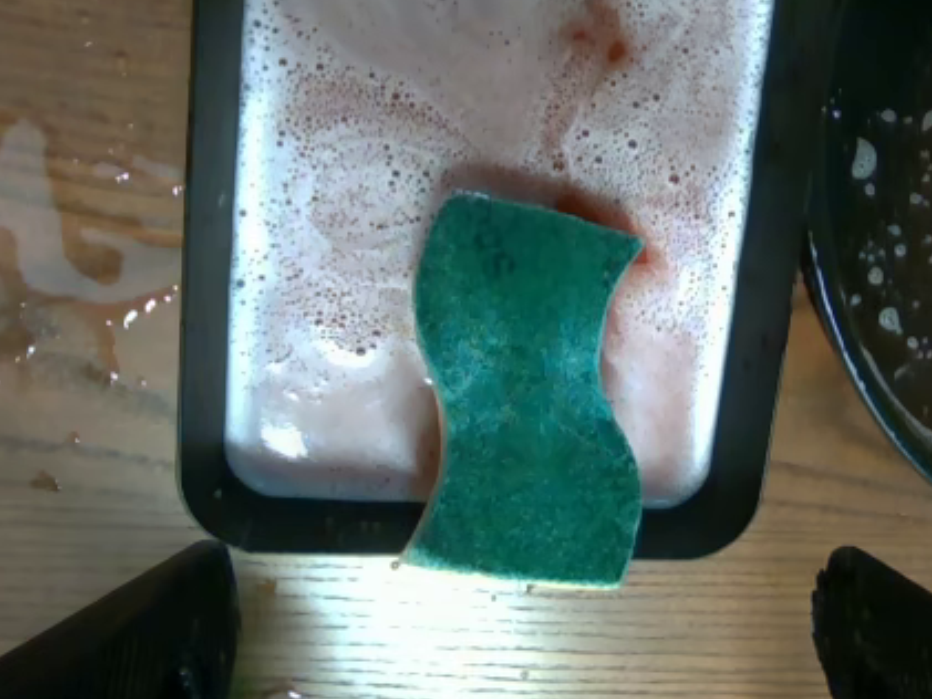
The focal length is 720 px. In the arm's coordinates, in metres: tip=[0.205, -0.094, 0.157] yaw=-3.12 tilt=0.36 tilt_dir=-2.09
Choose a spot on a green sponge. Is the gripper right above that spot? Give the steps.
Green sponge: at (527, 381)
Spot straight below the gripper: (443, 372)
Error right in the image ≈ 0.026 m
Error up in the image ≈ -0.003 m
Image right, in the arm's axes = (cos(yaw), sin(yaw)) = (cos(-3.12), sin(-3.12)) = (-1.000, -0.022)
Image up, in the arm's axes = (-sin(yaw), cos(yaw)) = (0.022, -1.000)
Move = error right × image right + error up × image up = 0.026 × (-1.000, -0.022) + (-0.003) × (0.022, -1.000) = (-0.026, 0.002) m
Goal = tip + move = (0.205, -0.094) + (-0.026, 0.002) = (0.179, -0.092) m
Length of the move = √((-0.026)² + 0.002²) = 0.026 m
Lined up (within 0.02 m)? 0.026 ≥ 0.02, so no
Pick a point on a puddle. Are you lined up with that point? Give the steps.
Puddle: at (14, 209)
Spot straight below the gripper: (443, 372)
Error right in the image ≈ -0.135 m
Error up in the image ≈ 0.049 m
Image right, in the arm's axes = (cos(yaw), sin(yaw)) = (cos(-3.12), sin(-3.12)) = (-1.000, -0.022)
Image up, in the arm's axes = (-sin(yaw), cos(yaw)) = (0.022, -1.000)
Move = error right × image right + error up × image up = -0.135 × (-1.000, -0.022) + 0.049 × (0.022, -1.000) = (0.136, -0.046) m
Goal = tip + move = (0.205, -0.094) + (0.136, -0.046) = (0.341, -0.140) m
Length of the move = √(0.136² + (-0.046)²) = 0.144 m
Lined up (within 0.02 m)? 0.144 ≥ 0.02, so no
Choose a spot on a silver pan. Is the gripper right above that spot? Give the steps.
Silver pan: at (213, 262)
Spot straight below the gripper: (443, 372)
Error right in the image ≈ -0.072 m
Error up in the image ≈ 0.033 m
Image right, in the arm's axes = (cos(yaw), sin(yaw)) = (cos(-3.12), sin(-3.12)) = (-1.000, -0.022)
Image up, in the arm's axes = (-sin(yaw), cos(yaw)) = (0.022, -1.000)
Move = error right × image right + error up × image up = -0.072 × (-1.000, -0.022) + 0.033 × (0.022, -1.000) = (0.073, -0.031) m
Goal = tip + move = (0.205, -0.094) + (0.073, -0.031) = (0.278, -0.125) m
Length of the move = √(0.073² + (-0.031)²) = 0.079 m
Lined up (within 0.02 m)? 0.079 ≥ 0.02, so no
